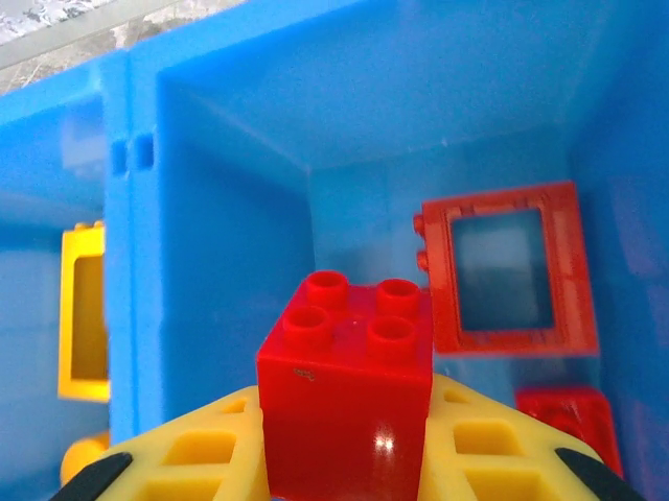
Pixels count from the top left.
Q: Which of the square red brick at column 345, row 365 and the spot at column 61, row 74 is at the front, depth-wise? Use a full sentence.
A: In this photo, of the square red brick at column 345, row 365 and the spot at column 61, row 74, the one closer to the camera is the square red brick at column 345, row 365.
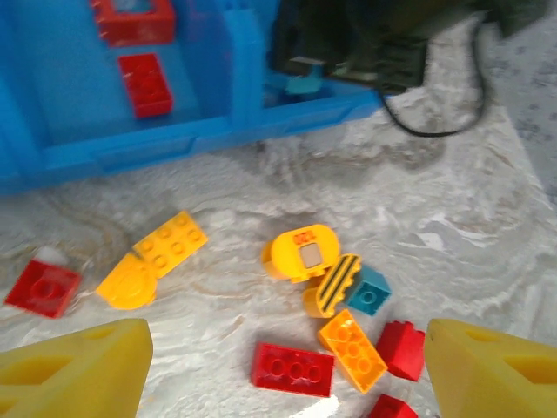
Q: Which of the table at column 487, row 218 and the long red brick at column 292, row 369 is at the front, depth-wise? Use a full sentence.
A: In this photo, of the table at column 487, row 218 and the long red brick at column 292, row 369, the one closer to the camera is the long red brick.
